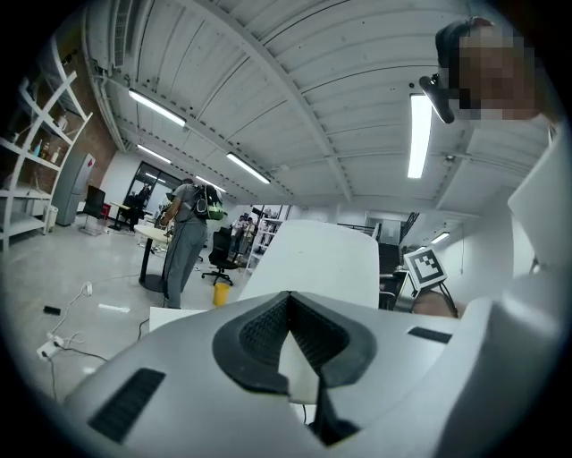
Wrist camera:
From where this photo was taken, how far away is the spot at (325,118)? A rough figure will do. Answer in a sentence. Measured from the camera, the spot at (325,118) is 148 cm away.
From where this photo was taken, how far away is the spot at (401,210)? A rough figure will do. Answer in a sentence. Measured from the camera, the spot at (401,210) is 249 cm away.
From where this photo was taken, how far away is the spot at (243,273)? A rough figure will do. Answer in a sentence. Measured from the camera, the spot at (243,273) is 376 cm away.
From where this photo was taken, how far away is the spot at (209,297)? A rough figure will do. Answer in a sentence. Measured from the camera, the spot at (209,297) is 184 cm away.
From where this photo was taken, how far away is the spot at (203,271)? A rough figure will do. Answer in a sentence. Measured from the camera, the spot at (203,271) is 269 cm away.
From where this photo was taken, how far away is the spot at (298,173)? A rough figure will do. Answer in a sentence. Measured from the camera, the spot at (298,173) is 306 cm away.
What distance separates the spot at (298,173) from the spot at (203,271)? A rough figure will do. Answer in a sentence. A straight line from the spot at (298,173) to the spot at (203,271) would be 315 cm long.
